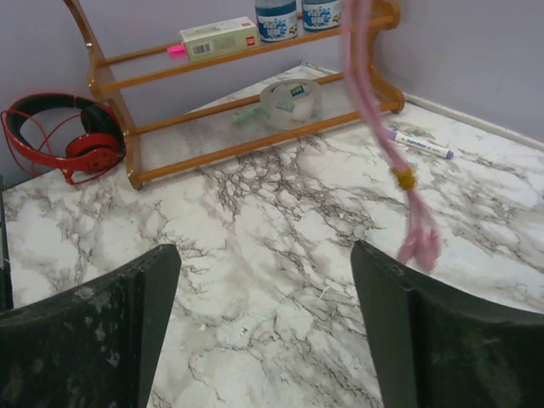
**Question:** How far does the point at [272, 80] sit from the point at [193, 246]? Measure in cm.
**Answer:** 52.3 cm

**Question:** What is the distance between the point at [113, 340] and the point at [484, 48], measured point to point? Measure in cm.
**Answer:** 62.7 cm

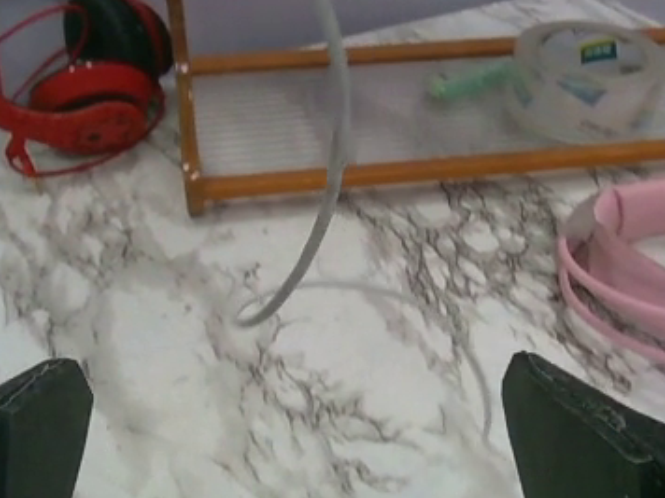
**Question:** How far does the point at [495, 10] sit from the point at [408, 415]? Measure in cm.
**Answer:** 51.7 cm

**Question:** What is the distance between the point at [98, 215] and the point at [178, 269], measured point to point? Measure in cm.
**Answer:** 8.1 cm

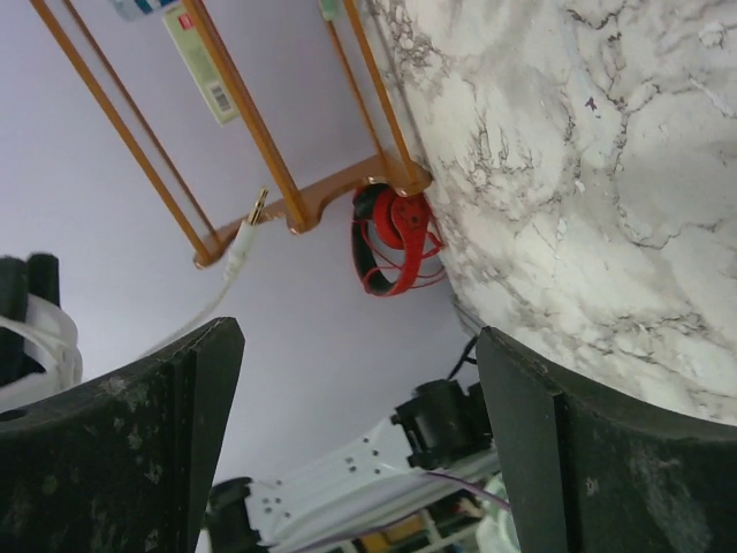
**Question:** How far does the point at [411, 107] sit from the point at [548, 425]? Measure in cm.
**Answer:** 41.9 cm

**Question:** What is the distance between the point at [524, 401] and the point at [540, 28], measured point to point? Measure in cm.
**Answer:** 16.5 cm

